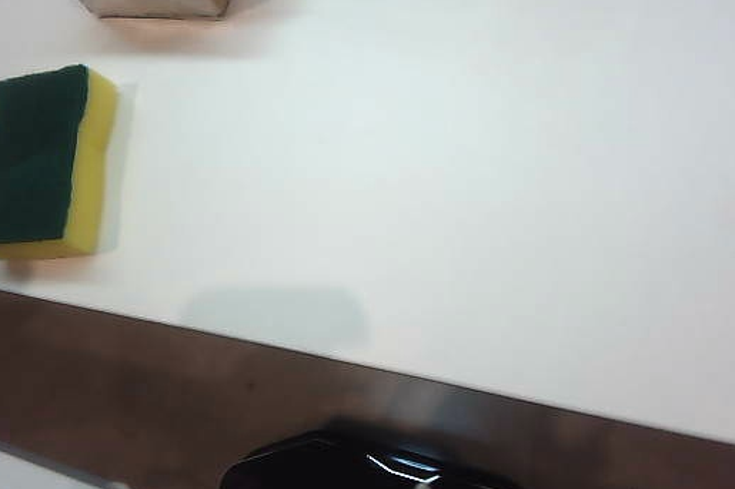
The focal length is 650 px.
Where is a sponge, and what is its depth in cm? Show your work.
Location: (39, 193)
Endpoints: (27, 258), (53, 71)
Size in the image = √((53 - 27)² + (258 - 71)²) = 189 px
Real size ≈ 10.7 cm
Depth = focal length · real size / size in the image = 650 · 10.7 / 189 = 36.8 cm
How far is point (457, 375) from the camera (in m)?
0.27
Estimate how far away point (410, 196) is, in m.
0.30
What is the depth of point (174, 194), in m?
0.35
